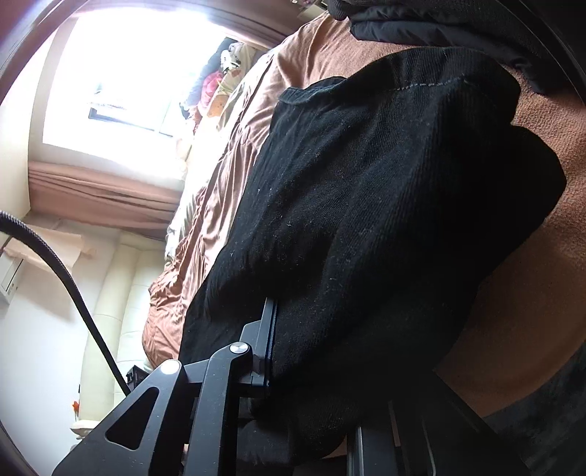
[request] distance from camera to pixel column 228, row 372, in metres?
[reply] About 0.07 m.
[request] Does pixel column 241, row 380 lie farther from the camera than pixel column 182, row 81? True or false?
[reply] false
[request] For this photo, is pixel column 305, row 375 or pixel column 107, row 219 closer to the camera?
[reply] Should be pixel column 305, row 375.
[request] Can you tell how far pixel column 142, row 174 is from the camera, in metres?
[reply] The depth is 1.42 m.
